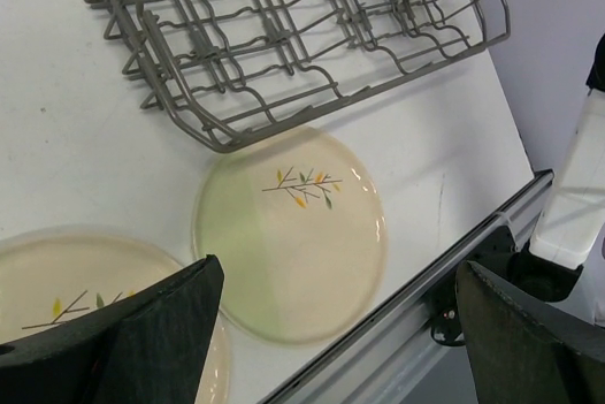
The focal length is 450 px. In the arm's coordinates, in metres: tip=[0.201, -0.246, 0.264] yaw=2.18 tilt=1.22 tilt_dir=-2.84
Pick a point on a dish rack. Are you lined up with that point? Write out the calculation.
Dish rack: at (255, 36)
Where the gripper would land if it went straight down: (136, 294)
Error right in the picture ≈ 0.075 m
Error up in the picture ≈ 0.250 m
Picture right, in the arm's axes = (cos(yaw), sin(yaw)) = (cos(2.18), sin(2.18)) = (-0.572, 0.820)
Picture up, in the arm's axes = (-sin(yaw), cos(yaw)) = (-0.820, -0.572)
Move = error right × picture right + error up × picture up = 0.075 × (-0.572, 0.820) + 0.250 × (-0.820, -0.572) = (-0.248, -0.081) m
New position = tip + move = (0.201, -0.246) + (-0.248, -0.081) = (-0.047, -0.327) m
Length of the move = √((-0.248)² + (-0.081)²) = 0.261 m
Lined up (within 0.02 m)? 0.261 ≥ 0.02, so no
